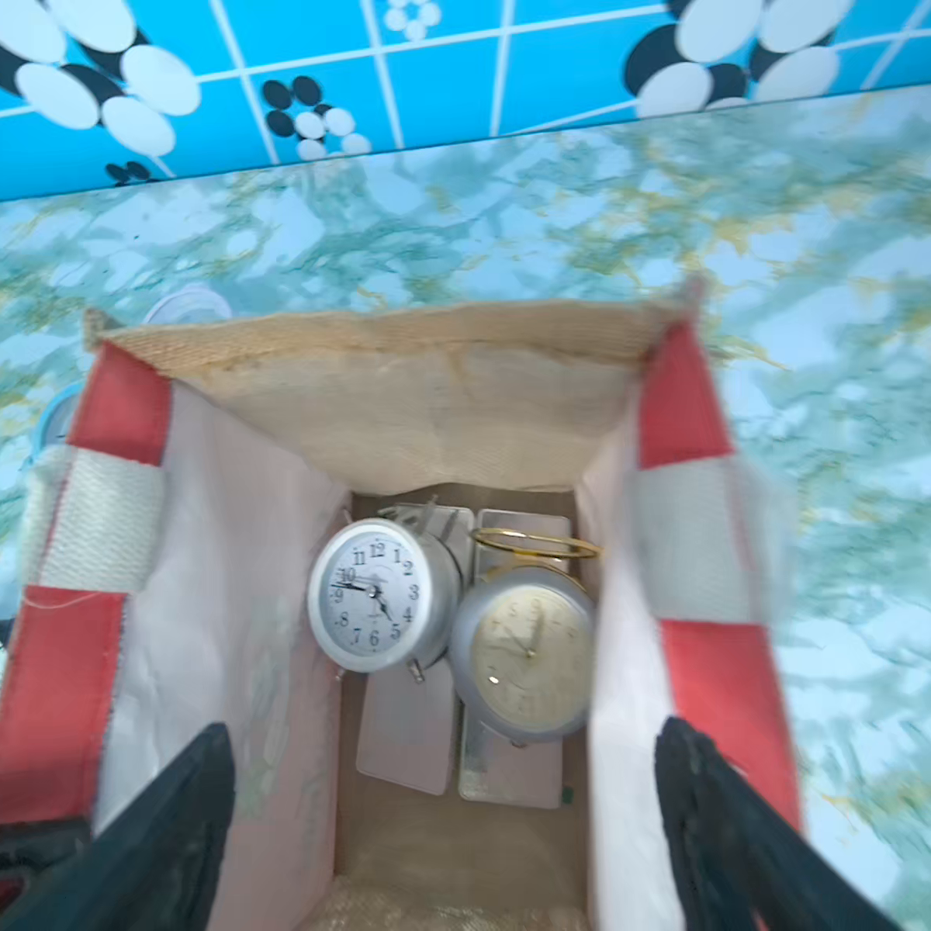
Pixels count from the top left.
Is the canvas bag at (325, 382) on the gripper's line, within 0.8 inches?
No.
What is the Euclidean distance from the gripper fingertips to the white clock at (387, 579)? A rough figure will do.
9 inches.
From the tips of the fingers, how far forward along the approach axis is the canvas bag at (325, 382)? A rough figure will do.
5 inches.
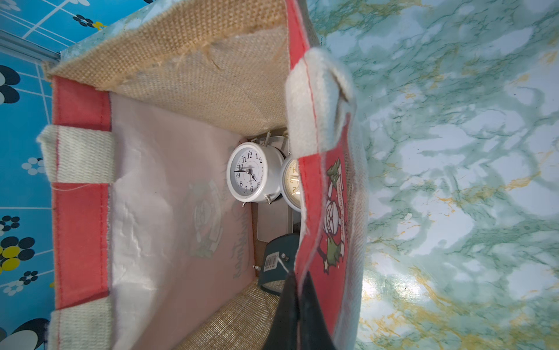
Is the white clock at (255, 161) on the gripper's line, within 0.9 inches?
No.
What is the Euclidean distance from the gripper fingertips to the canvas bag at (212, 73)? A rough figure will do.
6 inches.
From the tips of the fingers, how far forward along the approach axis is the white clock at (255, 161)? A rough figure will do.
8 inches.
